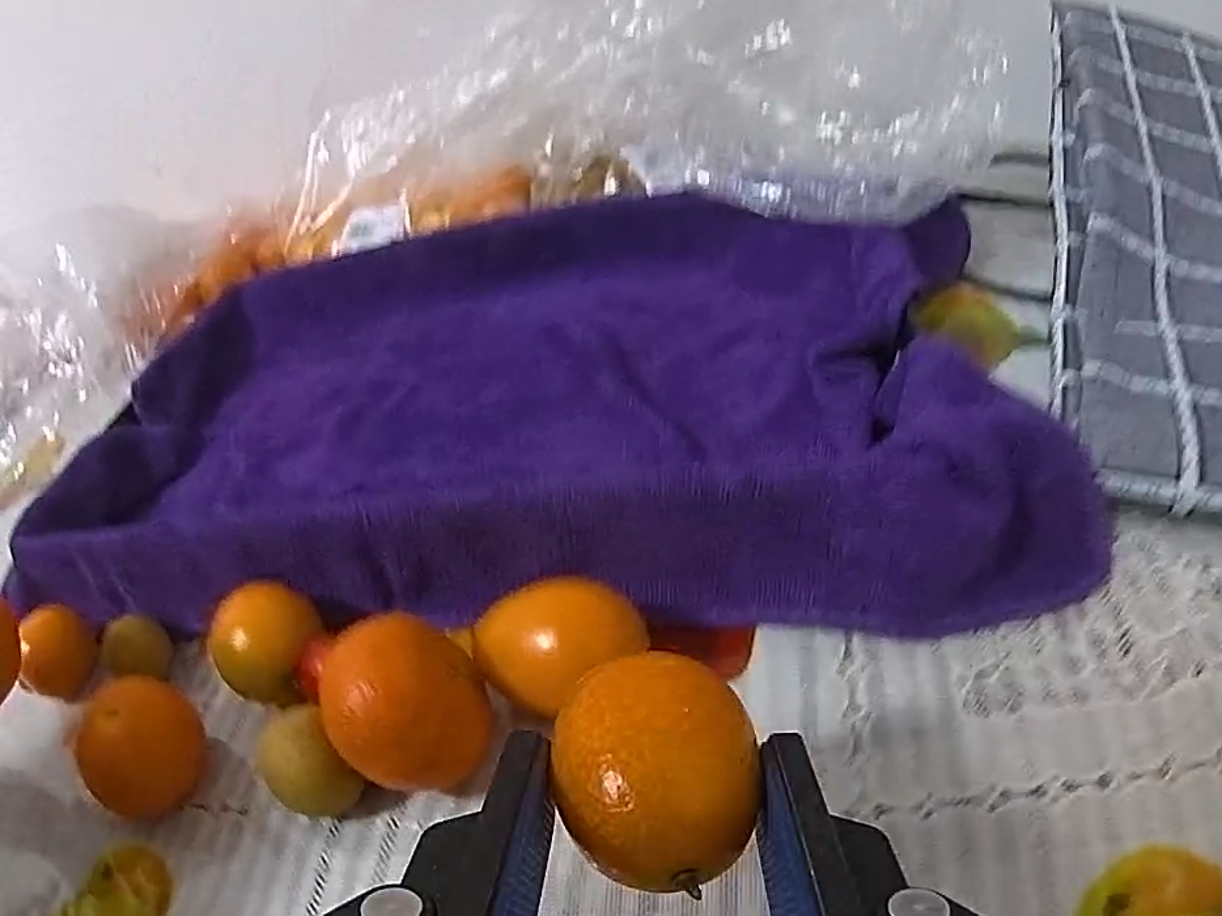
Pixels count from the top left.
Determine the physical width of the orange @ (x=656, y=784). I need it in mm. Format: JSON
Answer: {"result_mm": 27}
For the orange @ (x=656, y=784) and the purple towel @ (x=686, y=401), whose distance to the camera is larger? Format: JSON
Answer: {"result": "purple towel"}
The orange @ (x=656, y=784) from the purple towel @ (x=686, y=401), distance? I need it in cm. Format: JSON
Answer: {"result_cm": 18.3}
